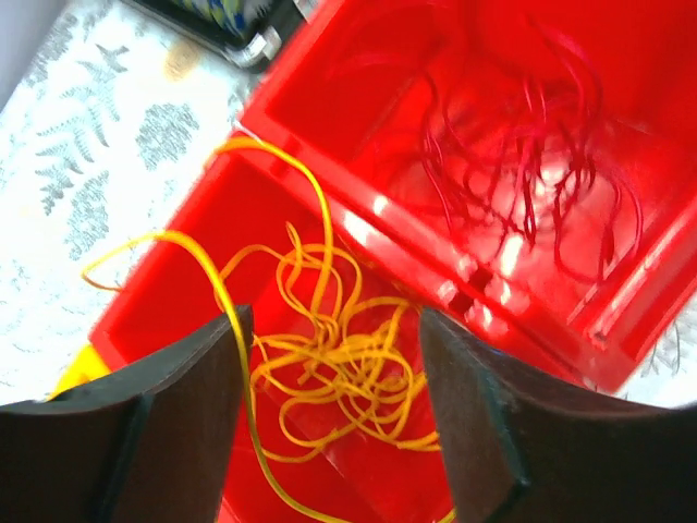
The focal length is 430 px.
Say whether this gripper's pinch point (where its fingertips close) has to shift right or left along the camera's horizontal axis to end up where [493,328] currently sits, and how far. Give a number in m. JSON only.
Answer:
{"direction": "right", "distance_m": 0.048}

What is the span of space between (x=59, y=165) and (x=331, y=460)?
0.33 metres

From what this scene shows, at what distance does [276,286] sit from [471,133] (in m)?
0.14

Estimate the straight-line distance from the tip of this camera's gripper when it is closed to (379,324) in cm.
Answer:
7.5

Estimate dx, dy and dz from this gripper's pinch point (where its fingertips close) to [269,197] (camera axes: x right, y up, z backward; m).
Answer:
(-0.033, 0.051, -0.061)

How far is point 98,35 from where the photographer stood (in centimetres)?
36.9

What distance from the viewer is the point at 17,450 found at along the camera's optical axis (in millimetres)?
48

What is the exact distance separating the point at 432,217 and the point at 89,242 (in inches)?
10.26

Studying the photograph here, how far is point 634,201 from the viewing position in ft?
0.61

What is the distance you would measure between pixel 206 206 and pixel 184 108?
16.0 cm

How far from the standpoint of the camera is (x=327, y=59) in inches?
7.39

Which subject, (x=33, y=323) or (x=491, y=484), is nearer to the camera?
(x=491, y=484)

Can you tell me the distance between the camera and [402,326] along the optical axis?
0.706ft

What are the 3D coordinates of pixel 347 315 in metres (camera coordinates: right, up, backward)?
(0.004, -0.026, -0.225)

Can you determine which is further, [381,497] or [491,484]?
[381,497]

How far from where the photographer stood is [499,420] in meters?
0.08

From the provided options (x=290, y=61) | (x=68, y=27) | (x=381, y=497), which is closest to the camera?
(x=290, y=61)

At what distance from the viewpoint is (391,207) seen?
149mm

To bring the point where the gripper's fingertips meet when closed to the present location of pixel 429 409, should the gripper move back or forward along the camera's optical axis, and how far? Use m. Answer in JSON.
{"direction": "forward", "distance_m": 0.055}

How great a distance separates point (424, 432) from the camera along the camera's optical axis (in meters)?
0.20

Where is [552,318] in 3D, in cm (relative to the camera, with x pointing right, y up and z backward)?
(6.5, -1.6, -13.1)

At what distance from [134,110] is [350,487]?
1.015ft

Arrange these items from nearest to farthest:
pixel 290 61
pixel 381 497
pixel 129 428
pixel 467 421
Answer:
pixel 129 428 < pixel 467 421 < pixel 290 61 < pixel 381 497

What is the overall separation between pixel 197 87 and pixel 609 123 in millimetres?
263

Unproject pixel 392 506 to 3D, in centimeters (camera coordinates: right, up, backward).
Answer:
(2.5, -11.4, -20.2)

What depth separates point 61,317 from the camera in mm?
322

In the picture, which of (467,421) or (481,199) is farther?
(481,199)
